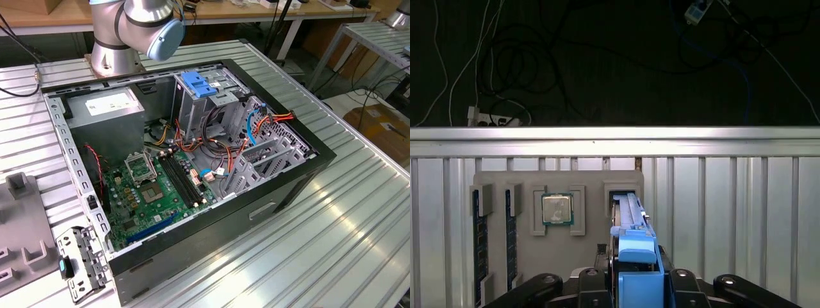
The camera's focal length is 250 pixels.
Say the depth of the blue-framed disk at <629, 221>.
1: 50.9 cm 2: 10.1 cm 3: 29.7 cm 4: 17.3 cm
4

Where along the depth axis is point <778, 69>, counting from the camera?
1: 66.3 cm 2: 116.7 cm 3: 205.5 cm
2

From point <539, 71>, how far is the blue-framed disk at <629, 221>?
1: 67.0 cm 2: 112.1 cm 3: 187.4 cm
2

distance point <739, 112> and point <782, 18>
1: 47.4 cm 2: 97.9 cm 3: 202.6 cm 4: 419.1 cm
1

